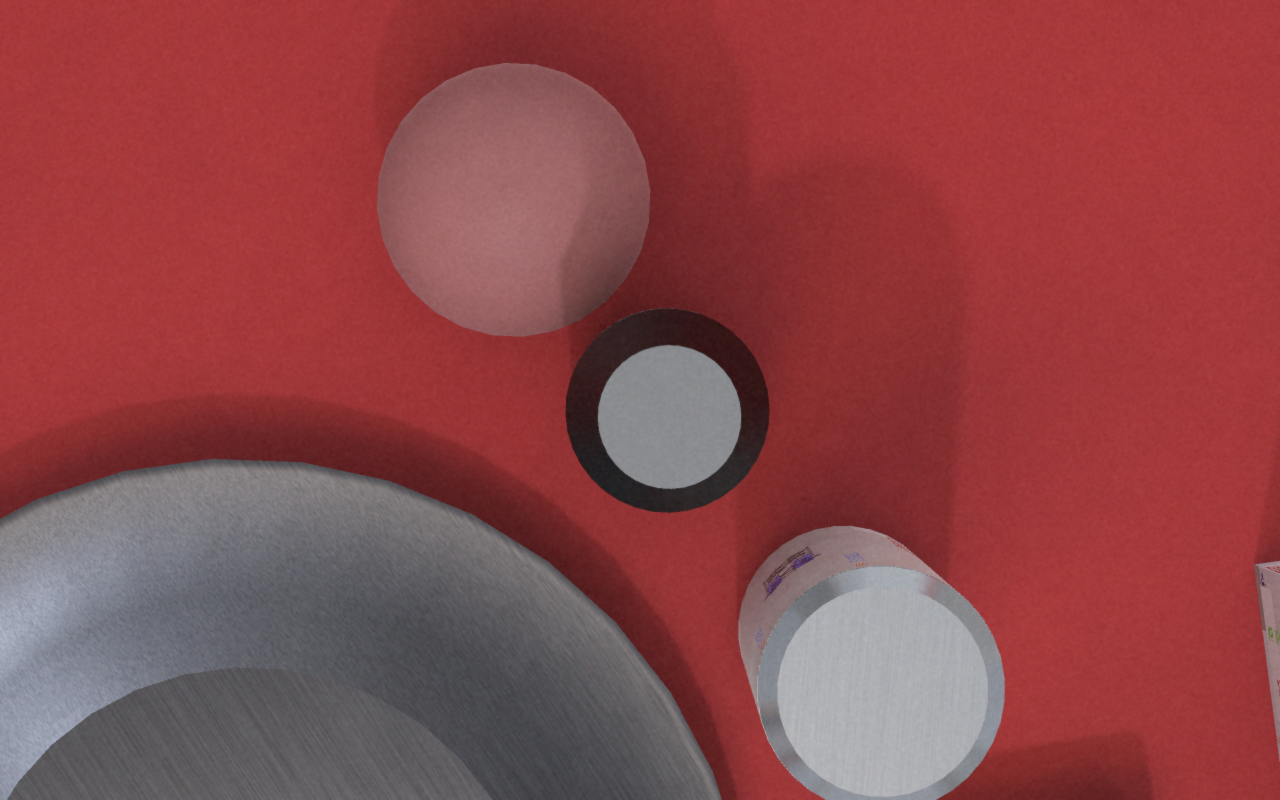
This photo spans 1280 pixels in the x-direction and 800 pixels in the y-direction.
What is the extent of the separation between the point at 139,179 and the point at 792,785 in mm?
228

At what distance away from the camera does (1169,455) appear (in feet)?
2.605

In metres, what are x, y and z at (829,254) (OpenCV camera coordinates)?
(0.048, -0.037, 0.792)

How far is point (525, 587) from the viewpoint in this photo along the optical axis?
77.4 centimetres

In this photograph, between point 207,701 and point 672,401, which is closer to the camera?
point 672,401

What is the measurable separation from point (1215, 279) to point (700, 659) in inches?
6.44

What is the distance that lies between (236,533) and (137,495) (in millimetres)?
26

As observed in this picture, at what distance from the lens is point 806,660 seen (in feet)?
2.168

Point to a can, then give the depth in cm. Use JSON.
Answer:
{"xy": [868, 668], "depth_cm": 66.1}

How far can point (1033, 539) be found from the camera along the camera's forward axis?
31.28 inches

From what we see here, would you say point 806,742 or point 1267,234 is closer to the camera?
point 806,742

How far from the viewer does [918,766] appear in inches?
26.04

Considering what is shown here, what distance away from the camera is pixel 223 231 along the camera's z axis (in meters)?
0.792

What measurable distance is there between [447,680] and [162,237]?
134mm

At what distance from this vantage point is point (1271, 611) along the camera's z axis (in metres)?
0.779

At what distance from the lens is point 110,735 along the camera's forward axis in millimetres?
792

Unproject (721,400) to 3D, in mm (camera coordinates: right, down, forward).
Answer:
(17, 0, 650)
